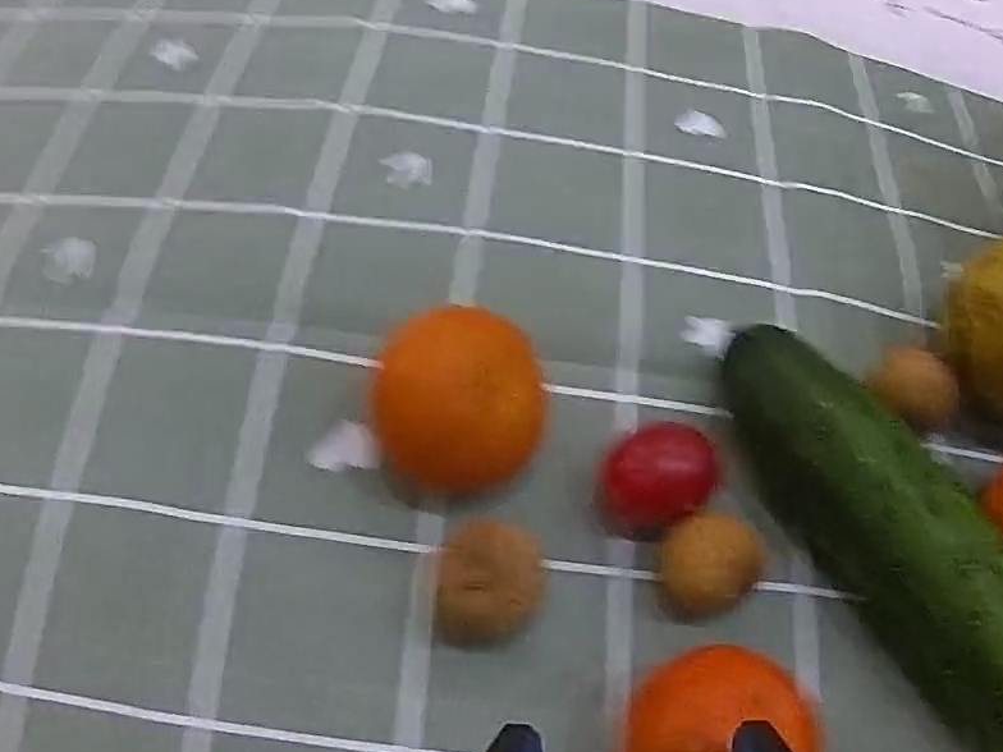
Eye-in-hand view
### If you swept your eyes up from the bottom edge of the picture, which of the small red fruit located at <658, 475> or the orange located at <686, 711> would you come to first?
The orange.

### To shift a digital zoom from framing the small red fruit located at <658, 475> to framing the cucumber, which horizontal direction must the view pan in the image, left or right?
Right.

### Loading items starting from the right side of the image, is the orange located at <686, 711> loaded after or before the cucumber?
After.

